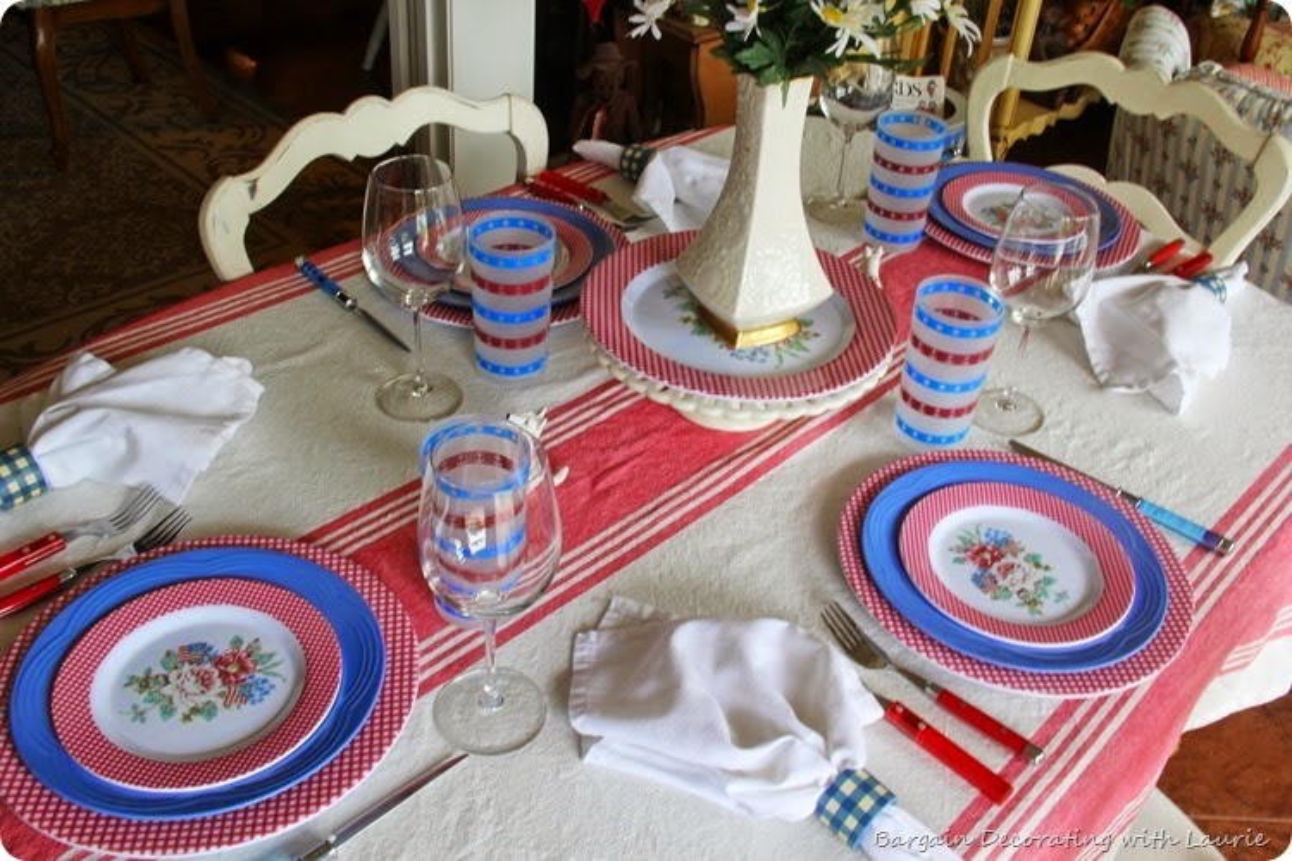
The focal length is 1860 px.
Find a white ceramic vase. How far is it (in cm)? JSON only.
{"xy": [760, 219], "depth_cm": 156.6}
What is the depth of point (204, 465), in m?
1.499
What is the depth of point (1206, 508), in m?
1.544
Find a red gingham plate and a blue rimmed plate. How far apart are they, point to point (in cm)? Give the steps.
Red gingham plate: at (1005, 674), depth ≈ 134.3 cm
Blue rimmed plate: at (174, 572), depth ≈ 137.2 cm
Difference across the image ≈ 61.1 cm
Depth difference = 137.2 − 134.3 = 2.9 cm
Distance = √(difference across the image² + depth difference²) = √(61.1² + 2.9²) = 61.2 cm
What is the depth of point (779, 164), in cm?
155.0
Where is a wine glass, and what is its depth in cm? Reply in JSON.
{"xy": [486, 567], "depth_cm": 124.3}
